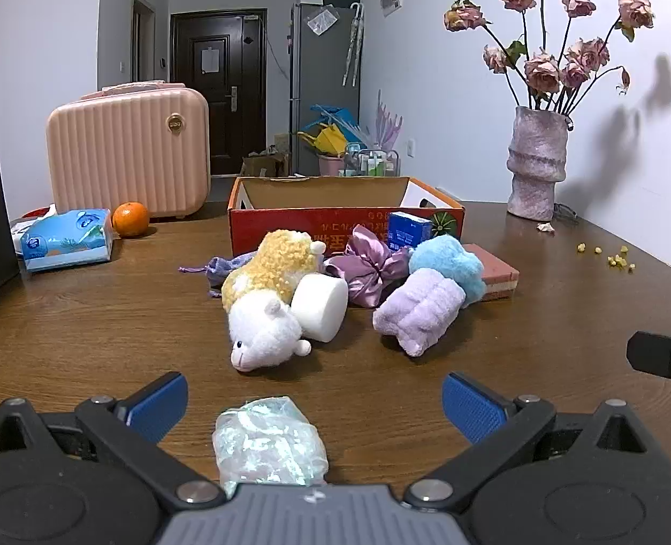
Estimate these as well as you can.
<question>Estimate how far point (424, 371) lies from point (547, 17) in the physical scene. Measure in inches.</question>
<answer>44.2 in</answer>
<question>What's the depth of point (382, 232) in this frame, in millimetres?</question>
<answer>542 mm</answer>
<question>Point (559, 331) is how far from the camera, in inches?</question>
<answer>15.3 in</answer>
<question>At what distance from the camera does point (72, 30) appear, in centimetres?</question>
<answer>199.9 cm</answer>
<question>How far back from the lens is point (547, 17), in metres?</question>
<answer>0.865 m</answer>
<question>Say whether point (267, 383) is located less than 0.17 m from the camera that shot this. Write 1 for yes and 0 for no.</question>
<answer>0</answer>
